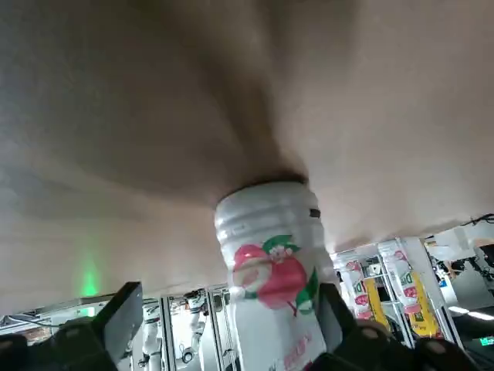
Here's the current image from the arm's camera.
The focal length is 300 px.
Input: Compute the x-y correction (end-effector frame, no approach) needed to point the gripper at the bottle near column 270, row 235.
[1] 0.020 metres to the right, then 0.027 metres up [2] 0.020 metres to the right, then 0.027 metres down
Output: 1
